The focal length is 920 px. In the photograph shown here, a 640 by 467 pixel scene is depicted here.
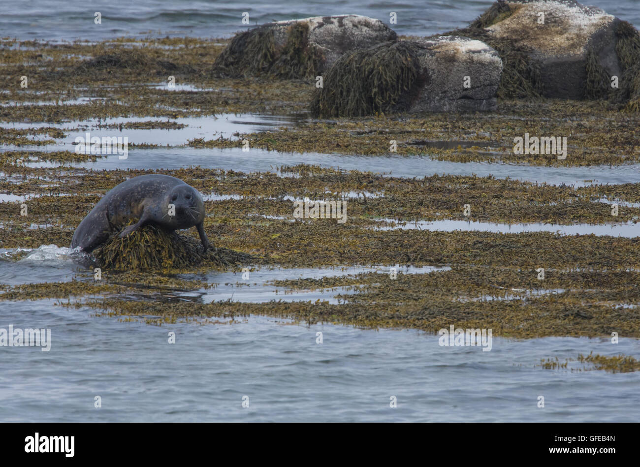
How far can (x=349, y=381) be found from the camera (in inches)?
265

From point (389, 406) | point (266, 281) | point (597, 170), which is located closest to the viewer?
point (389, 406)

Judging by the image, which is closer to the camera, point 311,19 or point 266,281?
point 266,281

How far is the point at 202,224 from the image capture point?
9.26 metres

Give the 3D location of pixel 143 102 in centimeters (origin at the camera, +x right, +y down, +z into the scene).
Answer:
(-400, -298, 2081)

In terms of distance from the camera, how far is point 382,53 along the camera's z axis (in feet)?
65.7

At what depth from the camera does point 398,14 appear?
47719 mm

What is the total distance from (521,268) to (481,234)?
54.0 inches

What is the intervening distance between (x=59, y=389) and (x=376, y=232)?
4896 mm

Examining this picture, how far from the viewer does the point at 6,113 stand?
18.8 meters

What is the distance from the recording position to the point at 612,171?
47.2ft

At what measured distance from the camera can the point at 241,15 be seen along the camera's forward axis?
49062 mm

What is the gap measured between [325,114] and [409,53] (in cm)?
230

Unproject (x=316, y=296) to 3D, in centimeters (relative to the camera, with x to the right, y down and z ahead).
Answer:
(-3, 57, 829)

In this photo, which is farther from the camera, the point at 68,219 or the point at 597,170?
the point at 597,170

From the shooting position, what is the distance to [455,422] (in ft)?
19.8

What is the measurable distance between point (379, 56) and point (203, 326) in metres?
13.4

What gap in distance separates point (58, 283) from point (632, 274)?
5488 millimetres

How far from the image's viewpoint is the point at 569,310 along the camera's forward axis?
7777 millimetres

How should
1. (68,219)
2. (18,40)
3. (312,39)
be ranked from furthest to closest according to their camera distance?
(18,40) → (312,39) → (68,219)

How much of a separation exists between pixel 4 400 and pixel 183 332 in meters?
1.62

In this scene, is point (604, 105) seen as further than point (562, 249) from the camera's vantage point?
Yes

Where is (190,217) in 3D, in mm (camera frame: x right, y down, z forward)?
(-1279, -161, 9094)
